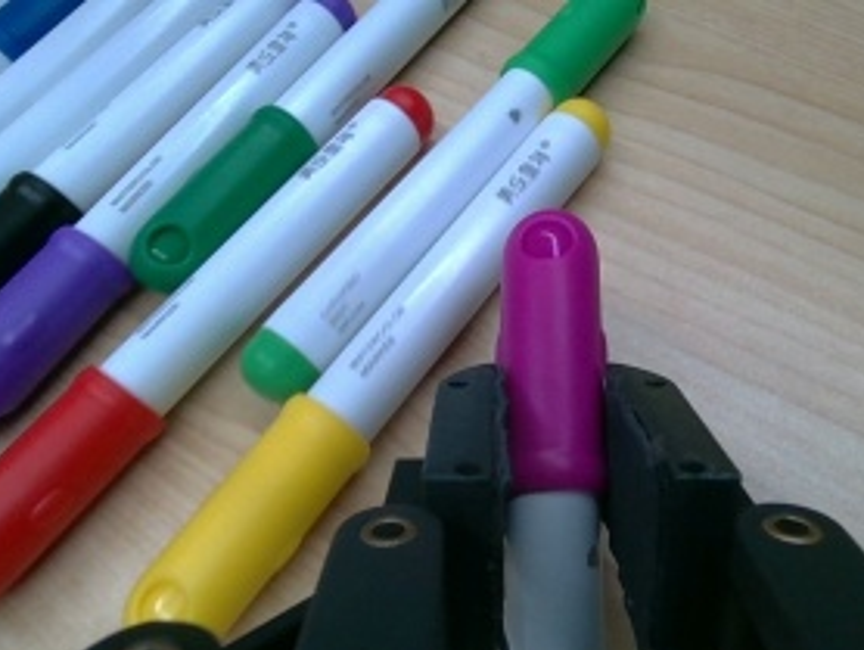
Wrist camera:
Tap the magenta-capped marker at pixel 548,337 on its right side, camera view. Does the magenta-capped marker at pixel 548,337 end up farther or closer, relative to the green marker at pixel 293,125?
Closer.

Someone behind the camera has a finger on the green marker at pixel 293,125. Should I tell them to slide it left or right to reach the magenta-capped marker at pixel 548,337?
Right.

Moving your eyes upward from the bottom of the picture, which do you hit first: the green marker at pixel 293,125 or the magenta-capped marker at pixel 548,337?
The magenta-capped marker.

